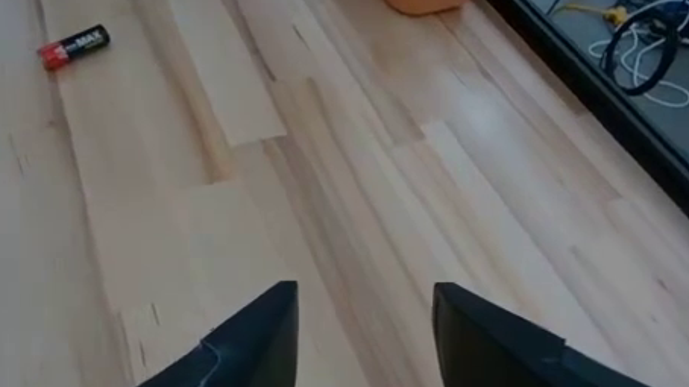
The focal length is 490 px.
[INFO] the spot at pixel (369, 211) depth: 31.4 cm.
[INFO] the spot at pixel (345, 343) distance to camera: 25.9 cm.
[INFO] the spot at pixel (682, 231) or the spot at pixel (393, 281) in front: The spot at pixel (393, 281).
